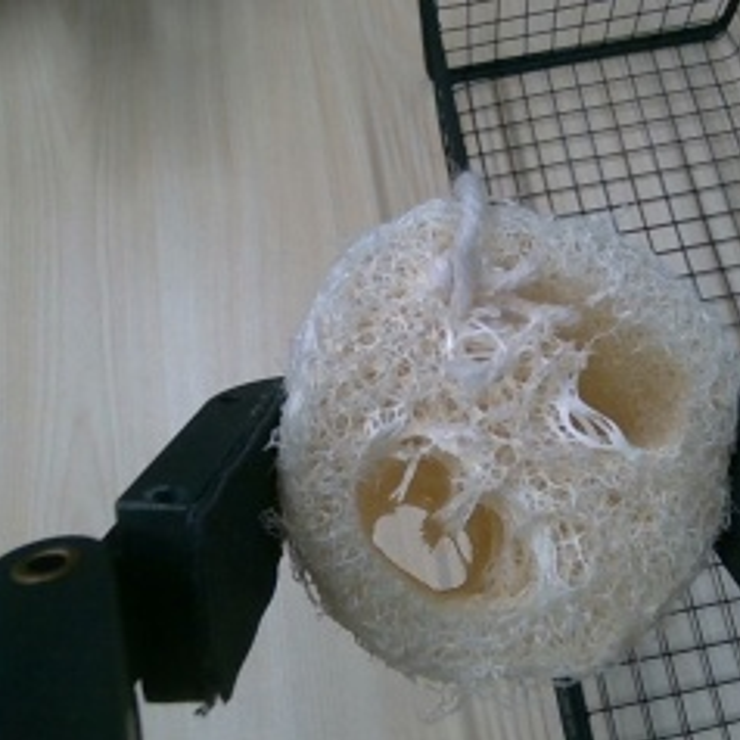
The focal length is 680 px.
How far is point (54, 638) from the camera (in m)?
0.054
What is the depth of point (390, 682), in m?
0.248
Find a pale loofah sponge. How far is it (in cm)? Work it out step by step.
Location: (508, 436)
Edges: (478, 682), (533, 212)
Size in pixels = sqrt((533 - 478)**2 + (682 - 212)**2) = 473 px
Physical size ~ 5.1 cm
Distance = focal length * physical size / size in pixels = 680 * 5.1 / 473 = 7.3 cm
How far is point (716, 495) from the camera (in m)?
0.081
